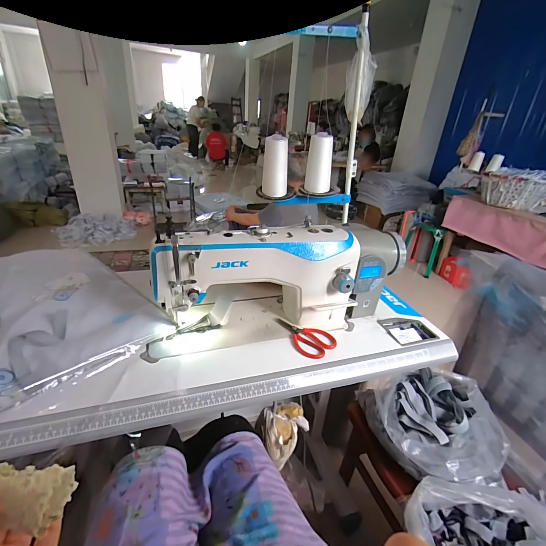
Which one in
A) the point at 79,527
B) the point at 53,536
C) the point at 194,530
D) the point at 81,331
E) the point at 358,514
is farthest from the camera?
the point at 358,514

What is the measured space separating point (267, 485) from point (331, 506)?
0.66 m

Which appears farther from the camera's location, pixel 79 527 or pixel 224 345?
pixel 224 345

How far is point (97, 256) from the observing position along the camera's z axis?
3.284 feet

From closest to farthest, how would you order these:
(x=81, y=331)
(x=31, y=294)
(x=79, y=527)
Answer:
(x=79, y=527), (x=81, y=331), (x=31, y=294)

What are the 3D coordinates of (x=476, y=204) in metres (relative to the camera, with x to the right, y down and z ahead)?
(1.502, -0.504, 2.209)

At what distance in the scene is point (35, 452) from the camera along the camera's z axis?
459 mm

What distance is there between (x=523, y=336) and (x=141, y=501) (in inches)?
37.15

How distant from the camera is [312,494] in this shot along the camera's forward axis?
990 millimetres

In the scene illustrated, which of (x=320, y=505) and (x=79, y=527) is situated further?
(x=320, y=505)

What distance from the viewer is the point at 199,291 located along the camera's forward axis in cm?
62.1

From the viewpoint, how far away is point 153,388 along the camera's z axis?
1.796 feet

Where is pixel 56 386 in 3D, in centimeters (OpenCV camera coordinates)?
(-36.8, 19.3, 50.9)

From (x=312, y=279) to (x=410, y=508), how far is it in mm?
525

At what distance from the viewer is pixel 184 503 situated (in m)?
0.54

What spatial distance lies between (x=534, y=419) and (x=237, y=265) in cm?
86.5

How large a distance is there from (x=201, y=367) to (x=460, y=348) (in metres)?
0.80

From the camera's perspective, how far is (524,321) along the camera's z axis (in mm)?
787

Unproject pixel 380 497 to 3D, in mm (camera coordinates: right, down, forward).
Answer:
(315, 660, 881)

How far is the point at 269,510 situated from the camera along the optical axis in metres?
0.50

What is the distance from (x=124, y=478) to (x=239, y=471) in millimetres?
202

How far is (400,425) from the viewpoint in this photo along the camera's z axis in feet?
2.36

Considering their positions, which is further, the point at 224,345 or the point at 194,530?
the point at 224,345
